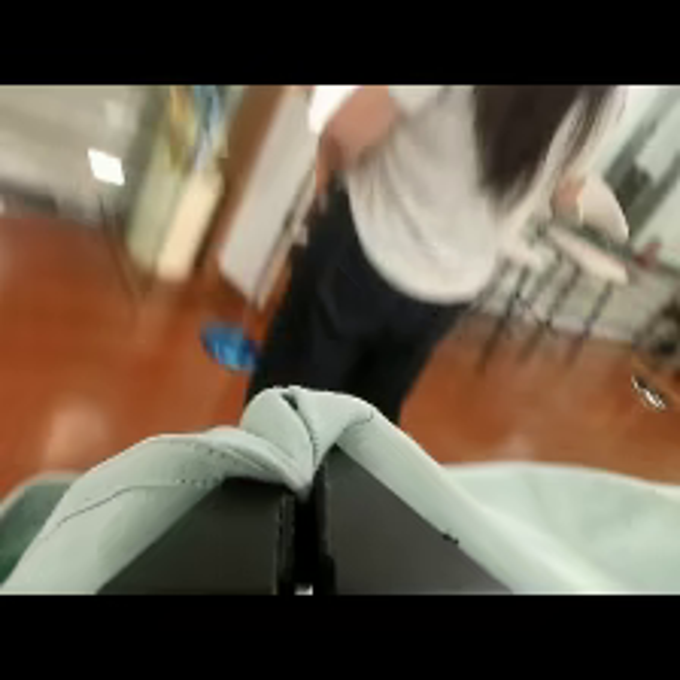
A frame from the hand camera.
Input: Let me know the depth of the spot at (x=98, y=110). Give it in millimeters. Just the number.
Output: 1961
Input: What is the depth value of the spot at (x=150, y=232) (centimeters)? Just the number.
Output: 210.0
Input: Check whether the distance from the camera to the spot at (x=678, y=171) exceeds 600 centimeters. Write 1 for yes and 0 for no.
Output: 0
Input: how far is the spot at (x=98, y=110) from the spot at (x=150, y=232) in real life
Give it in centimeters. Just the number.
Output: 35.2
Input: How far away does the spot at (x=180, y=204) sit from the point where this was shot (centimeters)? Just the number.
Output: 202.6
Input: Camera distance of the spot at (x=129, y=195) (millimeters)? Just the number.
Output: 2081
